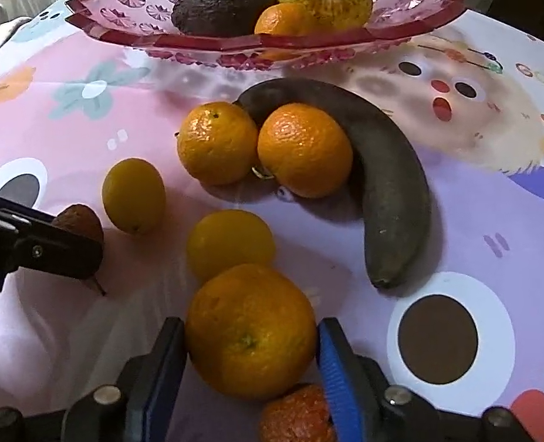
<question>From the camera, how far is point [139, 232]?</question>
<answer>around 0.157 metres</answer>
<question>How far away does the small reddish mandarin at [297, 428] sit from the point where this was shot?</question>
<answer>around 0.098 metres</answer>
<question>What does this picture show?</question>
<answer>A gripper is holding an orange fruit above a colorful patterned cloth with other fruit on it and a pink glass bowl nearby.</answer>
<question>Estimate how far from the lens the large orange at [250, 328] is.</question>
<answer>around 0.106 metres</answer>
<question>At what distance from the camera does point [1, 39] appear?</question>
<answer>around 0.584 metres</answer>
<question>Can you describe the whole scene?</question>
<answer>Several round orange and yellow fruits and a dark, curved banana-shaped fruit lie on a colorful patterned cloth. A pink glass bowl with more fruit in it sits at the top of the view. Black gripper fingers at the bottom are around an orange fruit, and another dark tool-like object reaches in from the left.</answer>
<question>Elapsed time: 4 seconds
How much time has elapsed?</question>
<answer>4 seconds</answer>
